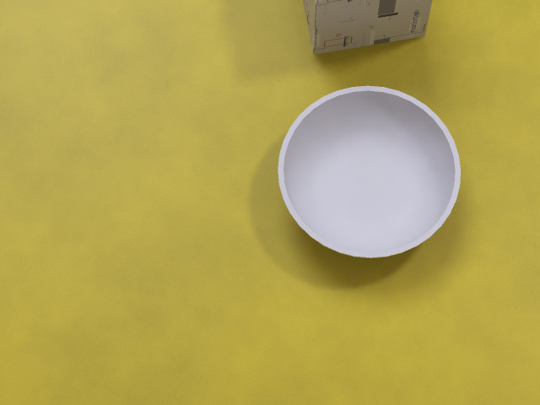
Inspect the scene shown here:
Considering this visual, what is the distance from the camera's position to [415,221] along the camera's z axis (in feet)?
2.89

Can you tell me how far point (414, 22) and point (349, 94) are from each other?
0.06m

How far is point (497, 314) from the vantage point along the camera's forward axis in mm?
873

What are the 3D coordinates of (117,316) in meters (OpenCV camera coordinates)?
(-0.083, 0.062, 0.873)

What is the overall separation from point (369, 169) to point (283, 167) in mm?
55

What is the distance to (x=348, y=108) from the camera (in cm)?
89.4

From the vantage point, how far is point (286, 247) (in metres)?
0.89

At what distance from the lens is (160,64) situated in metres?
0.92

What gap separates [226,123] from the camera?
91.0 cm

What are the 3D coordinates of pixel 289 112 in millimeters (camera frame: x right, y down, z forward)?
(11, -51, 912)

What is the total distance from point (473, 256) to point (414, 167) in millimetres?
59

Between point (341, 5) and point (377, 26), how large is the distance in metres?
0.04

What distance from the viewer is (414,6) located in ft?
2.90

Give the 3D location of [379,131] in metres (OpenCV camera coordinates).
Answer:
(0.061, -0.040, 0.901)

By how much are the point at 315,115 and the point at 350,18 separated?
5.7 cm

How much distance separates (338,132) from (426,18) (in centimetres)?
8.1

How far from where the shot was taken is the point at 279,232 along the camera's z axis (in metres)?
0.89

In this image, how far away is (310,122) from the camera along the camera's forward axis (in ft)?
2.91
